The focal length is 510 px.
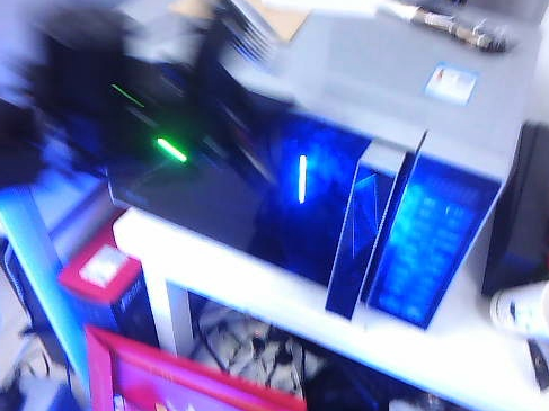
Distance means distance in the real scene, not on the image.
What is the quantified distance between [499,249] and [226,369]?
584 millimetres

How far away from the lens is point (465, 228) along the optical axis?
478 millimetres

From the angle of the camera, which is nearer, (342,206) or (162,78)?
(162,78)

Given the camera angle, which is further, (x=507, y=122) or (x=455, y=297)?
(x=455, y=297)

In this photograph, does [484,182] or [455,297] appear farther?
[455,297]

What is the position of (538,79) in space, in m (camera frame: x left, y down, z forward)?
(-0.404, -0.193, 0.780)

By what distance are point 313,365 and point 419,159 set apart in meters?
0.663

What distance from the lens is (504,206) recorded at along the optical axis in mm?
732

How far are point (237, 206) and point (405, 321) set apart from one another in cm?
24.3

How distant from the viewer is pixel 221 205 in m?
0.623

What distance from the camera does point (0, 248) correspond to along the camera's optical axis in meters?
1.054

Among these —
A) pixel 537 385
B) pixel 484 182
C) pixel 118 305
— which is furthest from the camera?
pixel 118 305

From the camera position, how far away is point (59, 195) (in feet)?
2.692

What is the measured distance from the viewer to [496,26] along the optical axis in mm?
613

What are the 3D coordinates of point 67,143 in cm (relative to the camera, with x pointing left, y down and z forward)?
(13.3, -4.0, 33.9)

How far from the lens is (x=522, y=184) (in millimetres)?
713

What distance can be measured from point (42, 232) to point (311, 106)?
0.525 metres

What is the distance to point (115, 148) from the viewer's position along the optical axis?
356 millimetres

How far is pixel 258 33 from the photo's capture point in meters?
0.348

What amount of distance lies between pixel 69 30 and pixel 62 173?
9.6 cm

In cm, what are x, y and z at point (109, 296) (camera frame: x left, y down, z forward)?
(26.4, 14.7, 83.2)

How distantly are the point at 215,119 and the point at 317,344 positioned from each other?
2.329ft

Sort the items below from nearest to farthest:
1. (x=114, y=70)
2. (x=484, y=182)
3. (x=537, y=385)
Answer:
(x=114, y=70)
(x=484, y=182)
(x=537, y=385)
